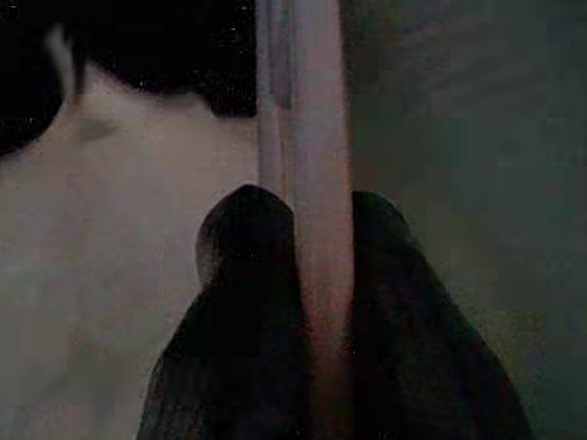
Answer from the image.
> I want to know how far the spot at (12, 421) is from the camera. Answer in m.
0.623 m
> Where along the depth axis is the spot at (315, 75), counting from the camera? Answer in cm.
7.5 cm
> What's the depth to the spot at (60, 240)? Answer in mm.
707 mm
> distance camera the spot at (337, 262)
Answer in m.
0.071 m
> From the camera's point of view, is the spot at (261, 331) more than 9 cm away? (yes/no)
No
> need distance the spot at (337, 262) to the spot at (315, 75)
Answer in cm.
2.3 cm
